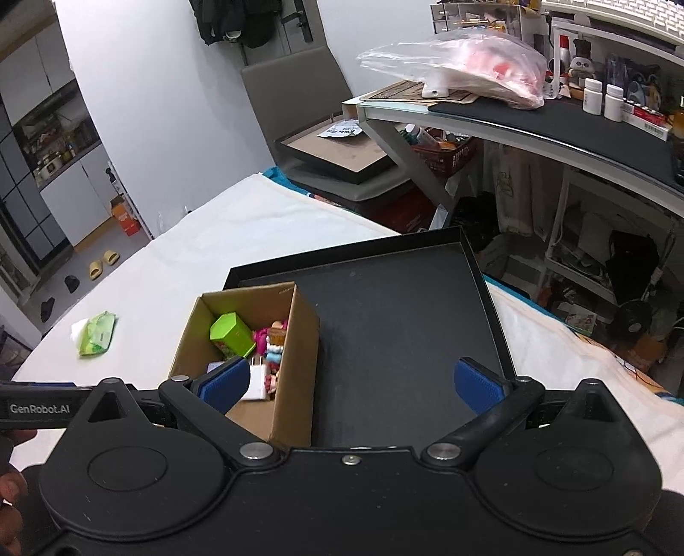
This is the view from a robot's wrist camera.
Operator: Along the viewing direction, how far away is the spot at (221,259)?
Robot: Looks like 24 inches.
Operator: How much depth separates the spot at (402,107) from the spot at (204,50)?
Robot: I'd say 31 inches.
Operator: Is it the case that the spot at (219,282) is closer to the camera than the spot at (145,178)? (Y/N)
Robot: Y
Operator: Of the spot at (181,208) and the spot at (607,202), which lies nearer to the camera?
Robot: That would be the spot at (607,202).
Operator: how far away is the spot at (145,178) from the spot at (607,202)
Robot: My estimate is 75 inches.
